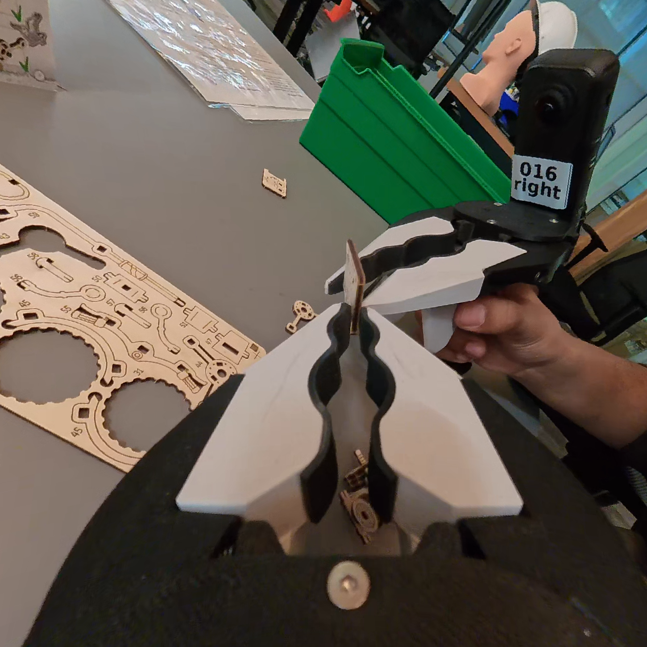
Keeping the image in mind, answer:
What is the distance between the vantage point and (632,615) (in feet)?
0.147

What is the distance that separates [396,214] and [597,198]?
18.375 ft

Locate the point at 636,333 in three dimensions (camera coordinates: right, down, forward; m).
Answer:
(3.235, 0.118, 3.417)

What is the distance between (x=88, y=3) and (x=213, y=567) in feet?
1.450

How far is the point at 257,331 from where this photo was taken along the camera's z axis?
0.220m

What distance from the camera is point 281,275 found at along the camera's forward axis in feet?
0.867

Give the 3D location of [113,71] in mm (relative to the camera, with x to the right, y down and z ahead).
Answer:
(-153, -185, 292)

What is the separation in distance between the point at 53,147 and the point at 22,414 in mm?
158

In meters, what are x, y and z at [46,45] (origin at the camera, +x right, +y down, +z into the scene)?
(-0.158, -0.159, 0.232)

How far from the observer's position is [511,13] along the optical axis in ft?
15.086

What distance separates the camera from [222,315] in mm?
213

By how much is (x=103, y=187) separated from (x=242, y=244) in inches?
3.22

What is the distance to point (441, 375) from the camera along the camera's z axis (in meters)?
0.092

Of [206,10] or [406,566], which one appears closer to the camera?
[406,566]

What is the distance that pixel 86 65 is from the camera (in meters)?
0.277

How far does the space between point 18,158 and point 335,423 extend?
0.215 metres

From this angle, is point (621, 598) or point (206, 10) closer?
point (621, 598)

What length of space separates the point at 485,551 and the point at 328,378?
0.191 ft

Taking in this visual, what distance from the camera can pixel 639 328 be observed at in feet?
11.232

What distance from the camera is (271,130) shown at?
39.2 centimetres
